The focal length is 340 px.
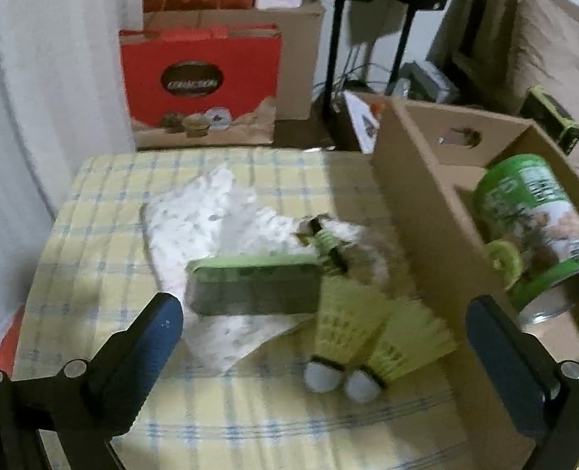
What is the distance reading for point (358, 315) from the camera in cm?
23.0

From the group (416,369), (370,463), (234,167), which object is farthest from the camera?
(234,167)

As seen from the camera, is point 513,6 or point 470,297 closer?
point 470,297

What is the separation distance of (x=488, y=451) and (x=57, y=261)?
40.7cm

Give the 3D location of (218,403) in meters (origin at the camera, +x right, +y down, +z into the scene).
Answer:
(-0.054, 0.123, 0.222)

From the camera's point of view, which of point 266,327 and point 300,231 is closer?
point 266,327

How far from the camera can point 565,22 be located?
0.619 meters

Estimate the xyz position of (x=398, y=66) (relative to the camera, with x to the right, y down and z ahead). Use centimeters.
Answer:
(33.6, -52.7, 93.4)

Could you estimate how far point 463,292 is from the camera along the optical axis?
224 mm

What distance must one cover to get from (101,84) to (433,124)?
46.0 cm

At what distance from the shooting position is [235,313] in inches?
10.19

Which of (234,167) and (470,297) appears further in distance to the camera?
(234,167)

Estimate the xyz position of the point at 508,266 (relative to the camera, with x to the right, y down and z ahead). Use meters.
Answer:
(0.149, 0.026, 0.198)

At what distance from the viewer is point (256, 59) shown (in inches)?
21.59

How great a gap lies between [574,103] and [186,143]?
1.127 m

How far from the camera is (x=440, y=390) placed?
0.771 feet

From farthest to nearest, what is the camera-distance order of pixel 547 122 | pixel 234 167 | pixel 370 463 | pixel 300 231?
pixel 547 122, pixel 234 167, pixel 300 231, pixel 370 463

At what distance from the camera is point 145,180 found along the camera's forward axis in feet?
1.178

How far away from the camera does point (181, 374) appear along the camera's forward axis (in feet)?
0.769

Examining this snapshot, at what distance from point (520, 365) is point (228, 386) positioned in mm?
210

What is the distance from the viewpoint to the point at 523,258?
24.3cm

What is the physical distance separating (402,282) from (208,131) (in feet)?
1.682

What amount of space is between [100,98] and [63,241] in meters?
0.237
